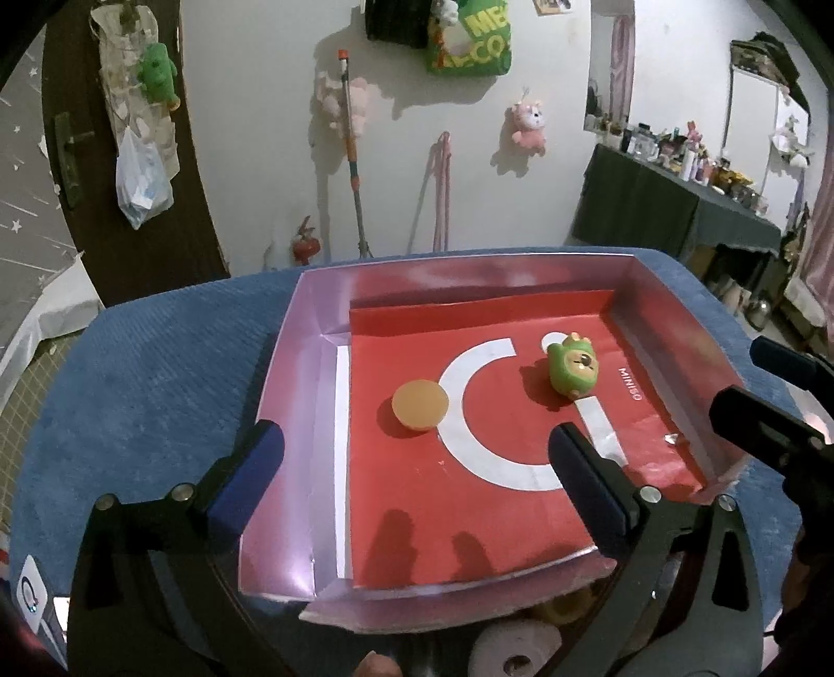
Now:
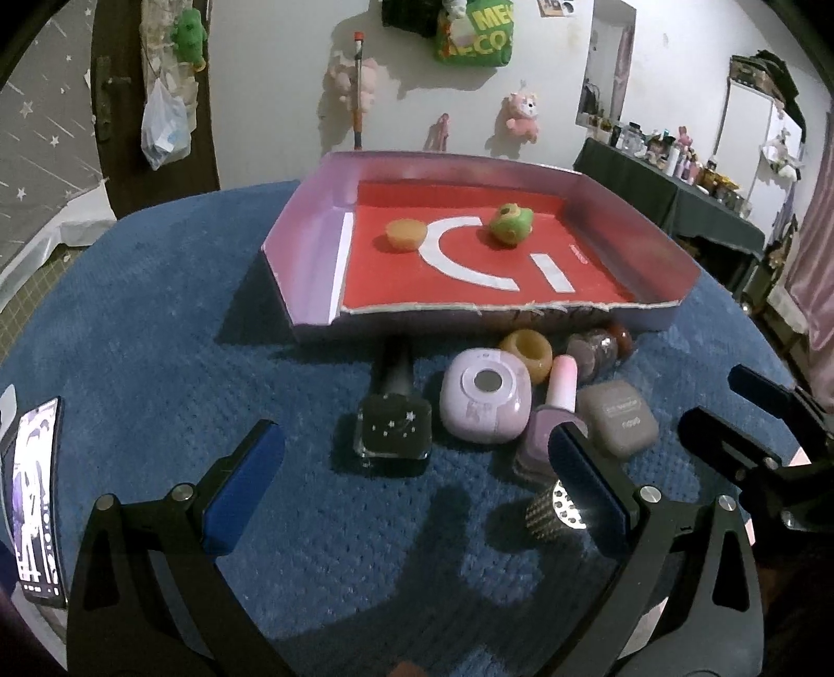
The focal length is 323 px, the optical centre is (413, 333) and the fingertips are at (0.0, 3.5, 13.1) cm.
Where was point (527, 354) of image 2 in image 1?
[562, 611]
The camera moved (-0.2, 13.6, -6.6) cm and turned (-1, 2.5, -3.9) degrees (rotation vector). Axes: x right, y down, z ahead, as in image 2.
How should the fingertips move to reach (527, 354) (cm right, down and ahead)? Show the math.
Match in image 1: (562, 611)
Lens distortion: too large to triangulate
Depth ≈ 18.5 cm
Right of the camera ≈ 6.8 cm
Down from the camera ≈ 1.3 cm
From the fingertips = (right, down, depth) − fingertips = (6.8, 1.3, 18.5) − (0.0, 3.5, 13.1) = (6.8, -2.2, 5.4) cm
Between the fingers? no
